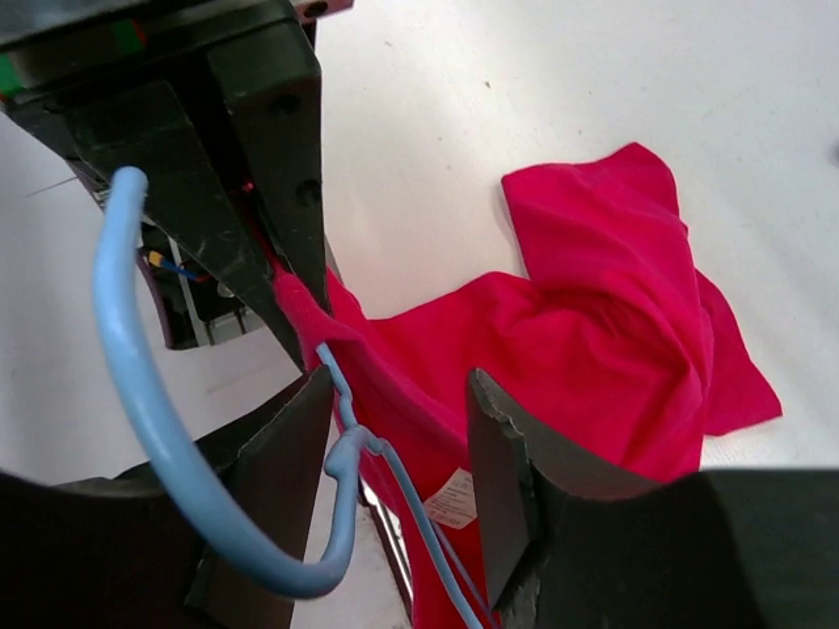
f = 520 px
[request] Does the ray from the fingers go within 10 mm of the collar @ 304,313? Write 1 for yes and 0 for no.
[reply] 0
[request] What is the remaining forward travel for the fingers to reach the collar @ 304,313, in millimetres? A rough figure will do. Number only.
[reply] 20
